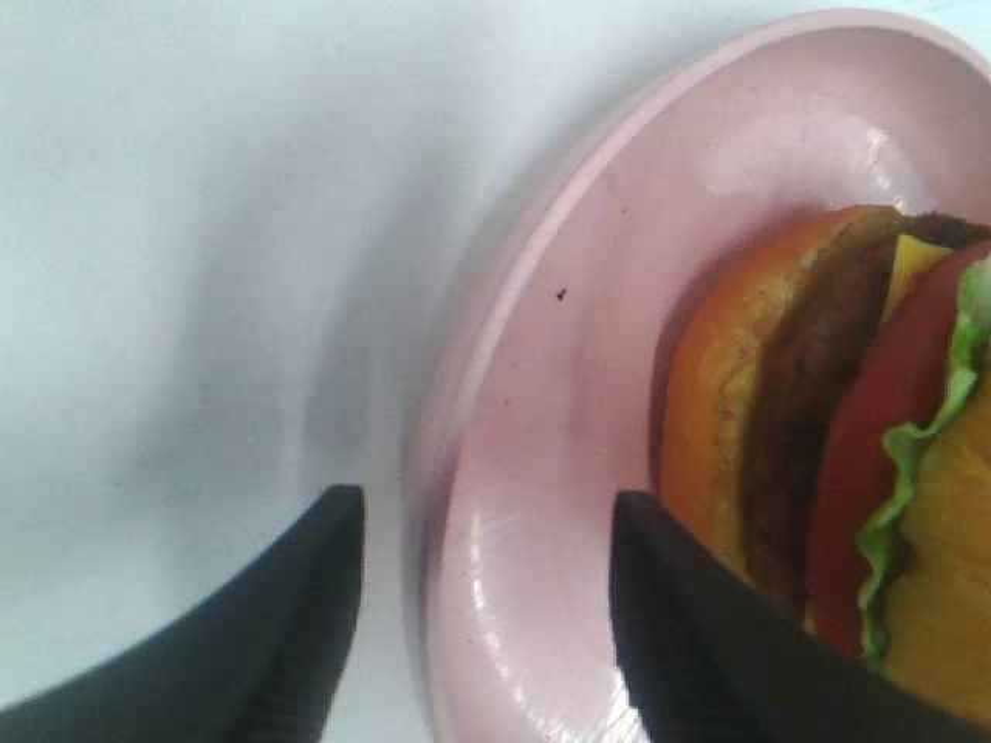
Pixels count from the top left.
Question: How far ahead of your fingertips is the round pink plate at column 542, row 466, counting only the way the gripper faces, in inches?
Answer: 1.2

